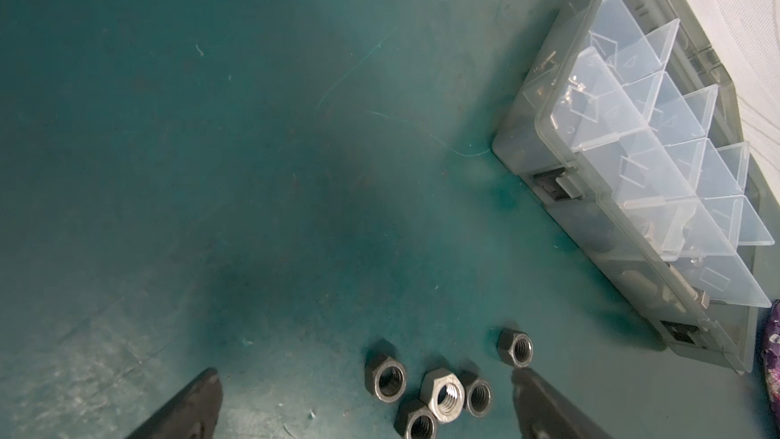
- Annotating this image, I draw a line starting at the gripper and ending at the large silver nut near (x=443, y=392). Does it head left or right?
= right
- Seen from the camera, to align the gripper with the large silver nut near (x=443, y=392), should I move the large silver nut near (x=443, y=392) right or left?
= left
